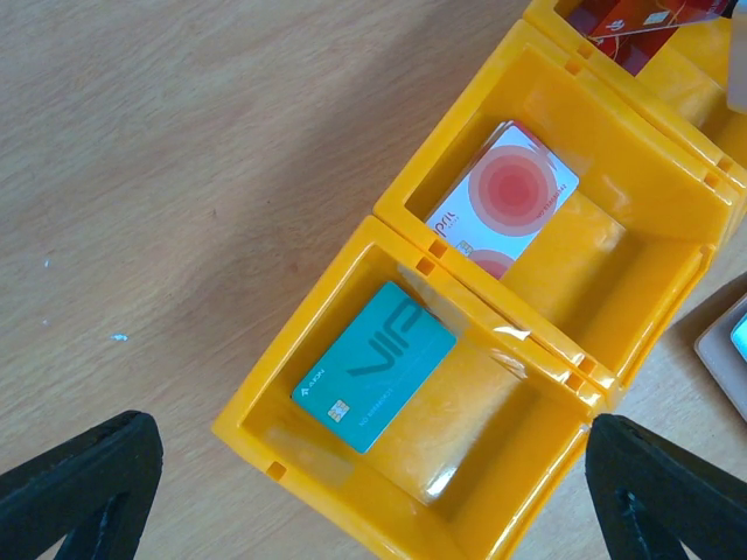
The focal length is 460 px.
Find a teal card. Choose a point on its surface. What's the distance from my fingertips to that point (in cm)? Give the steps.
Where the fingertips would meet: pixel (372, 438), depth ≈ 9.5 cm
Teal card: pixel (390, 349), depth ≈ 26.1 cm
Forward = object depth - fingertip depth = 26.1 - 9.5 = 16.6 cm
Right of the fingertips ≈ 1.1 cm
Down from the fingertips ≈ 0.8 cm
Total distance = √(forward² + right² + down²) = √(16.6² + 1.1² + 0.8²) = 16.7 cm
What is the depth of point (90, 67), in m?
0.272
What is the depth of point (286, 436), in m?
0.221
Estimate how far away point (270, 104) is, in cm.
28.1
